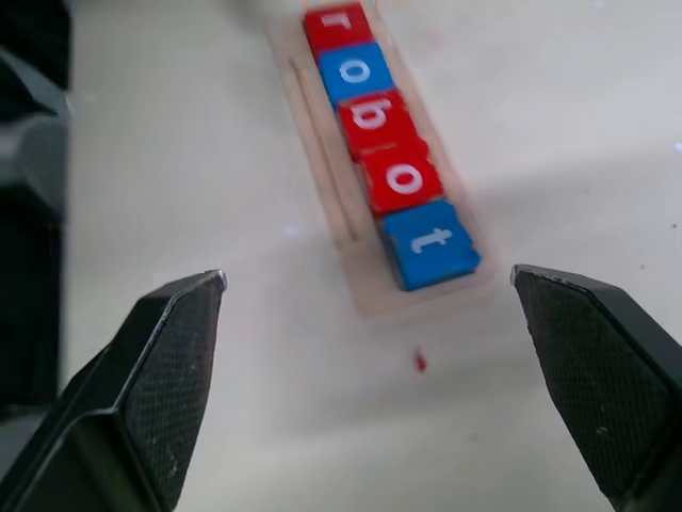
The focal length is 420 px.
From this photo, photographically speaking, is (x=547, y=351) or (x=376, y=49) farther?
(x=376, y=49)

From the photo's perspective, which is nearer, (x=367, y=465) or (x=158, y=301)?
(x=158, y=301)

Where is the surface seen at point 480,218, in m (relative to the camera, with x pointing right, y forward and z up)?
(0.065, 0.189, 0.017)

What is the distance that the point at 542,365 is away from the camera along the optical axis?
92 mm

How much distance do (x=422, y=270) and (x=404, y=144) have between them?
61mm

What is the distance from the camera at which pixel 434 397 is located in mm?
157

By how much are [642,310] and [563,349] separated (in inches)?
0.66

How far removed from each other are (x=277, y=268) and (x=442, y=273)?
7.0 cm

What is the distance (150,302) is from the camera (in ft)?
0.242

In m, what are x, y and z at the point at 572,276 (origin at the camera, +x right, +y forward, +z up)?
(0.049, 0.086, -0.004)

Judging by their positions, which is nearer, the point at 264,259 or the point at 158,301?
the point at 158,301

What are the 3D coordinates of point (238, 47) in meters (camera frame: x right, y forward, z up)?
(-0.053, 0.231, 0.115)

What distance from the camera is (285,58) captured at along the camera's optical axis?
0.226m

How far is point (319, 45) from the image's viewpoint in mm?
215

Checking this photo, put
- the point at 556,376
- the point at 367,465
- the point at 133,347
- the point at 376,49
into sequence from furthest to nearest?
the point at 376,49
the point at 367,465
the point at 556,376
the point at 133,347

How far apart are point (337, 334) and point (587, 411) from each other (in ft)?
0.351

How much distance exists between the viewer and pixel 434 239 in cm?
17.1

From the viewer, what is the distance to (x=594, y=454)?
74 mm

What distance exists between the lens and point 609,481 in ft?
0.230

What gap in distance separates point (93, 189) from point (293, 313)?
0.117 metres

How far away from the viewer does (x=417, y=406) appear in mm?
156

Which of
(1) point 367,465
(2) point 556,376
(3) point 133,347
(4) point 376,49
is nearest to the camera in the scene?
(3) point 133,347

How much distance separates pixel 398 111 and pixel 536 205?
77 mm
